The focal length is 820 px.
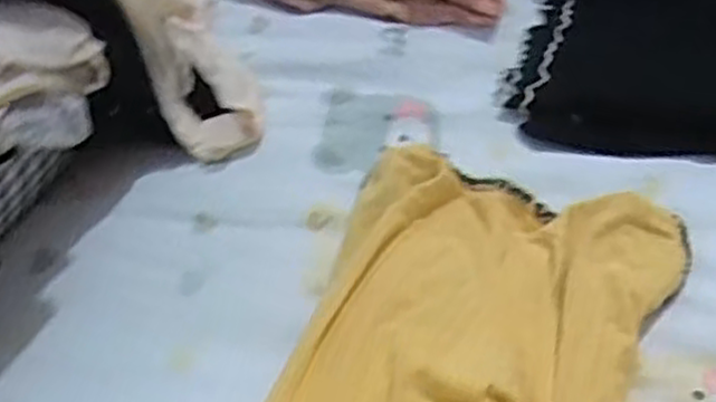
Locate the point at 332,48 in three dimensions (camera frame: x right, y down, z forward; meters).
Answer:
(-0.022, -0.132, 0.706)

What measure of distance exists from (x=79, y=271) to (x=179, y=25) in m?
0.239

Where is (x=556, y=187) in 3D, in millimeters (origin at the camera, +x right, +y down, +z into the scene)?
(151, -11, 612)

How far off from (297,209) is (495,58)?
22.6cm

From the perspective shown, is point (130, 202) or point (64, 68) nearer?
point (64, 68)

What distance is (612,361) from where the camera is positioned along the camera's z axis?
489 mm

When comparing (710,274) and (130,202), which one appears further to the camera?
(130,202)

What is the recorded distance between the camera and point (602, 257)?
535mm

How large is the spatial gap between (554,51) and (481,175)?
0.447 ft

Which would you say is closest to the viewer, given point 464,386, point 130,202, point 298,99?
point 464,386

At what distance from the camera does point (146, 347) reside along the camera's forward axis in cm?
53.1

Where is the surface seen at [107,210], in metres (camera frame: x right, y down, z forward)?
(-0.180, 0.007, 0.600)

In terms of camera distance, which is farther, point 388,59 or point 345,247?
point 388,59

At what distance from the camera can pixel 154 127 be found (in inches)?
23.58

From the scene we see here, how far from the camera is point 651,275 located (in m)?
0.522

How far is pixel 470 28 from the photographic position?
0.706 meters

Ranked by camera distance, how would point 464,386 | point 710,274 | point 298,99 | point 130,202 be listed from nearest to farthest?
point 464,386 → point 710,274 → point 130,202 → point 298,99

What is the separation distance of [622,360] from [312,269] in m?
0.212

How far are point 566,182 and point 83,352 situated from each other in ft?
1.180

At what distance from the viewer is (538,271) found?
0.535m

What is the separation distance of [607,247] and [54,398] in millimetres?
363

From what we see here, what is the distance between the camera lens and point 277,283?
0.560 meters

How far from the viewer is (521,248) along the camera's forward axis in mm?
547
